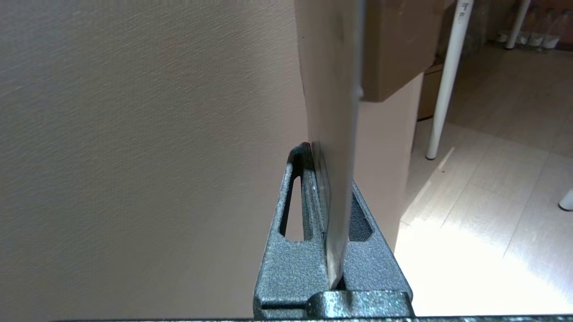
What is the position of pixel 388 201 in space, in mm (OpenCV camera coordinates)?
(136, 51, 397)

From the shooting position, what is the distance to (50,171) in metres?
0.122

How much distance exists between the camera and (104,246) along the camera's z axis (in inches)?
6.06

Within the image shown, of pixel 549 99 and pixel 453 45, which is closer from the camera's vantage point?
pixel 453 45

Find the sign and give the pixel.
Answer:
(333,188)

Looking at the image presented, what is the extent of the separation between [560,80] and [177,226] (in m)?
2.002

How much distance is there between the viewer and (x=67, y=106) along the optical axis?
0.116 m

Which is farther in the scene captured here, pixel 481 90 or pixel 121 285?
pixel 481 90

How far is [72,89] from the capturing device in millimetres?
114

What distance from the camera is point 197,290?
22.0 centimetres

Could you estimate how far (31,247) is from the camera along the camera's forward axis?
131 millimetres

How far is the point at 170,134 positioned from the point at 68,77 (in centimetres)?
4.9

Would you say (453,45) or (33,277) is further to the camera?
(453,45)

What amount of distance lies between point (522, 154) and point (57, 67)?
1.535m

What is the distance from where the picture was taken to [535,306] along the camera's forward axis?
0.856m

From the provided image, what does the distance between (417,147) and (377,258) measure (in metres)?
1.322

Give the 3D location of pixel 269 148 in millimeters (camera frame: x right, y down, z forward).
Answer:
(-13, -10, 202)

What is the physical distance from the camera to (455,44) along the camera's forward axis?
0.898 metres
